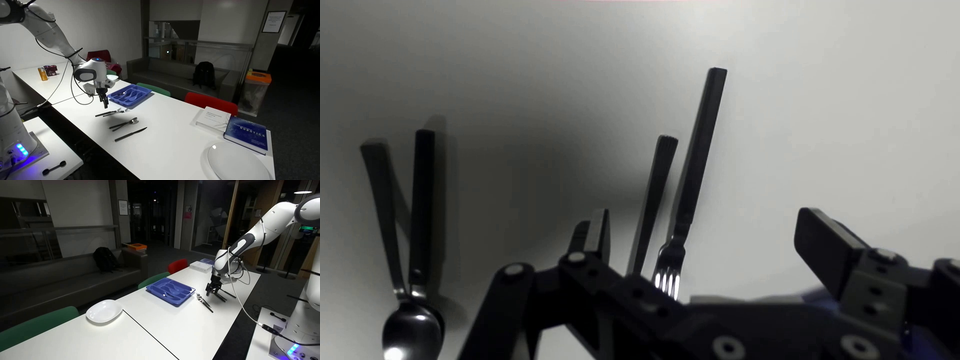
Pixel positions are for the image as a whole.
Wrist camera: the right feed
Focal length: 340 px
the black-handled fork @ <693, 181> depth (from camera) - 254 mm
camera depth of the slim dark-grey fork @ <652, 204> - 259 mm
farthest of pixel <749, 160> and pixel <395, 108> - Pixel <749, 160>
